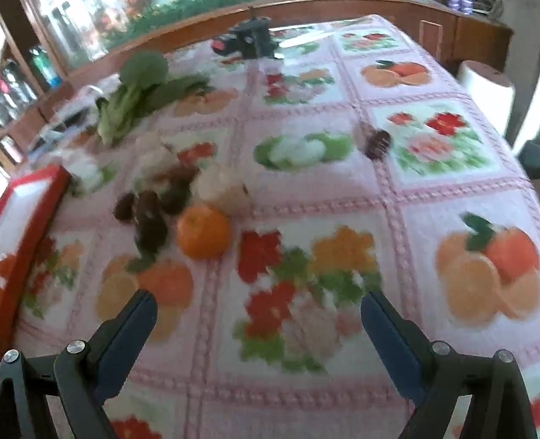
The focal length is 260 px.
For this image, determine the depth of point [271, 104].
Close to 27.0 cm.
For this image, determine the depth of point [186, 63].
Close to 41.4 cm.
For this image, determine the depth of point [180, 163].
Close to 23.8 cm.
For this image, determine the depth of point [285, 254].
Close to 16.6 cm.
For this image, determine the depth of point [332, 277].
Close to 15.1 cm.
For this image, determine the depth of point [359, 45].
Close to 31.6 cm.
